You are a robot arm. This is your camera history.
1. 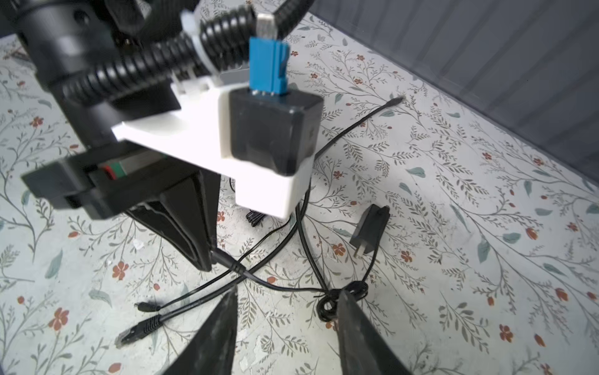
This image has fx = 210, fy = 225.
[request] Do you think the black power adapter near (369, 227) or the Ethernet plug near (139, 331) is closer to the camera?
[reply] The Ethernet plug
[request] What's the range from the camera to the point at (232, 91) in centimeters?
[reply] Approx. 8.0 centimeters
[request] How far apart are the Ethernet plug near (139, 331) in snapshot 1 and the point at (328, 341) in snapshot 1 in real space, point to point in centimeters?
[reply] Approx. 19.6 centimeters
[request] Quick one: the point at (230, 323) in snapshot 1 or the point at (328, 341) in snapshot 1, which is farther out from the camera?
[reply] The point at (328, 341) in snapshot 1
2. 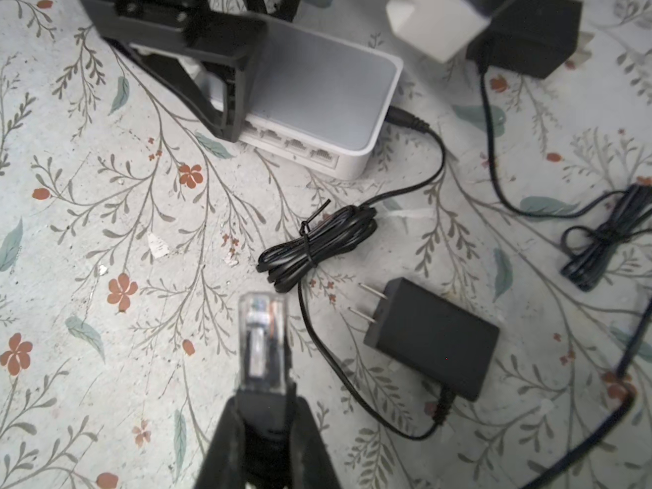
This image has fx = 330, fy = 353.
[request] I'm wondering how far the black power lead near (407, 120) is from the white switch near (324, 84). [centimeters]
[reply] Approx. 5.8 centimeters
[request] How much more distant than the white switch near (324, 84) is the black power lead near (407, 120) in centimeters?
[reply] Approx. 3.0 centimeters
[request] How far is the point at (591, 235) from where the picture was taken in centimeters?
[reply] Approx. 20.0 centimeters
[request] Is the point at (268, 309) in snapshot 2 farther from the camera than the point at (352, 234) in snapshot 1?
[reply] No
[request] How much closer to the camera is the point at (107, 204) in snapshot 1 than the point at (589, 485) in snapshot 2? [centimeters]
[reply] 9.8 centimeters
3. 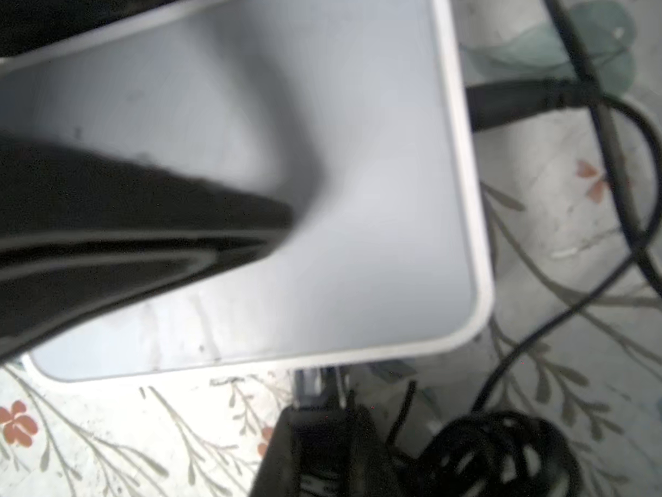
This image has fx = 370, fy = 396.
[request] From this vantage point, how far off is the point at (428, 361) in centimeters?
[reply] Approx. 9.4 centimeters
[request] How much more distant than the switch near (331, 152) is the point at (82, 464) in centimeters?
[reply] Approx. 5.0 centimeters
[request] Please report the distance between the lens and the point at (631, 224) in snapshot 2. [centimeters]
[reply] Approx. 20.2 centimeters
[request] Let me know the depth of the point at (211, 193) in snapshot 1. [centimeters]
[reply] Approx. 14.4 centimeters
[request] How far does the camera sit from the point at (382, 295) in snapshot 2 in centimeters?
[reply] Approx. 19.0 centimeters
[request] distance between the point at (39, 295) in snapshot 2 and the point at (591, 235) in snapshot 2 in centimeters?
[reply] Approx. 30.0 centimeters
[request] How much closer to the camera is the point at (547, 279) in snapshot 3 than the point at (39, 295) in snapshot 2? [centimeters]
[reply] 8.0 centimeters
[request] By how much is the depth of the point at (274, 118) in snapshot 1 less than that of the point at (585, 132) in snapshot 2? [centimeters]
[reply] 15.3 centimeters
